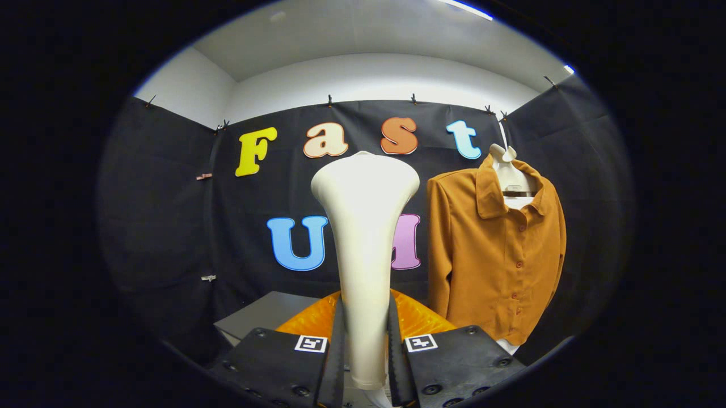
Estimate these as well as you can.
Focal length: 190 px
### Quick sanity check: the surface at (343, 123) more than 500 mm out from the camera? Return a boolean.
true

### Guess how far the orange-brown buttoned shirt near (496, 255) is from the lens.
32.3 cm

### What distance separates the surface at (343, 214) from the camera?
12.0 cm

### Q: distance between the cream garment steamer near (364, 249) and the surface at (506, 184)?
41.0 cm

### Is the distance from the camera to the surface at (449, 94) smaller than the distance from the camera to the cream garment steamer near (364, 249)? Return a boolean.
false

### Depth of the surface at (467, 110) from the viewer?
92.8 cm

